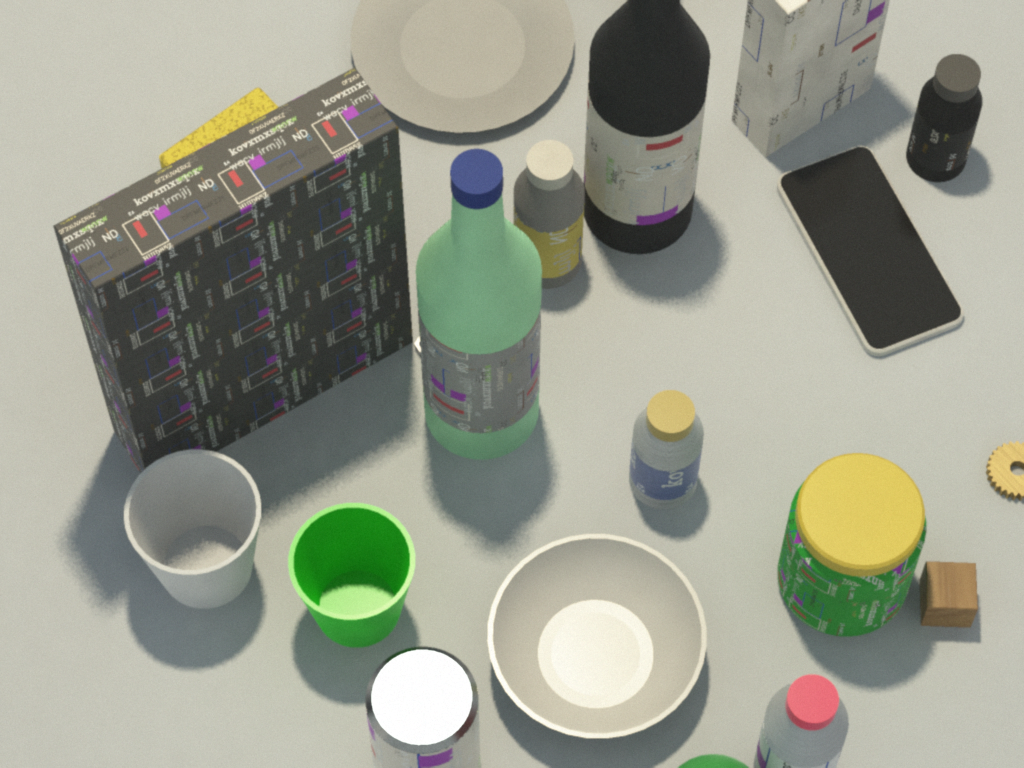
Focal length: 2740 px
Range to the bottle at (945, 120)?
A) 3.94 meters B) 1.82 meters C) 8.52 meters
B
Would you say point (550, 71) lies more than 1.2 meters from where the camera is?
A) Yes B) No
A
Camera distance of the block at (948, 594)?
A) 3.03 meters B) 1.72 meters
B
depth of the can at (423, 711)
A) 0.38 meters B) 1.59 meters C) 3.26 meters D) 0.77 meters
B
